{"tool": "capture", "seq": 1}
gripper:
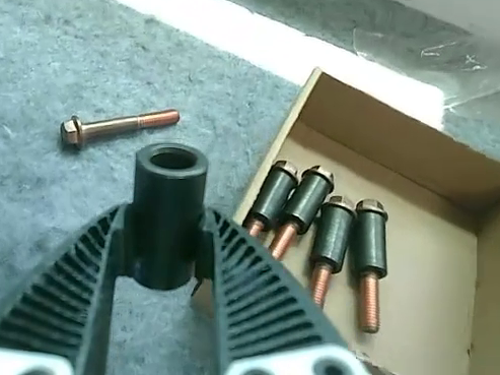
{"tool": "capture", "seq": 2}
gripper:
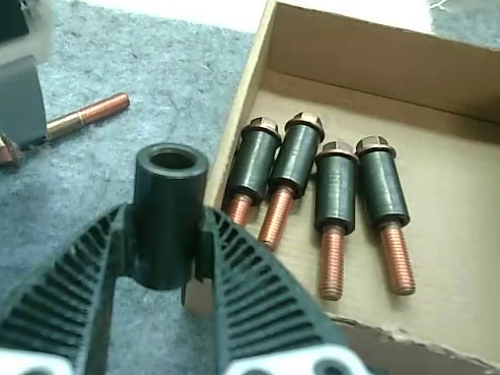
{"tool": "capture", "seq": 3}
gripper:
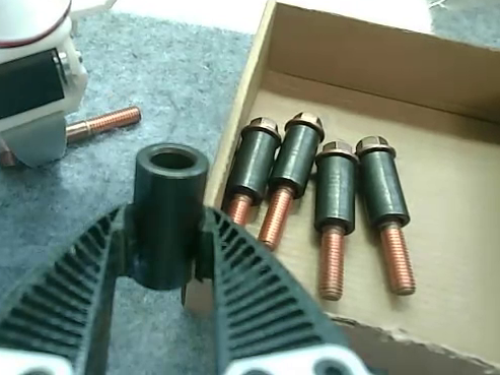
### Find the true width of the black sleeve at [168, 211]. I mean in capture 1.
1.8cm wide.

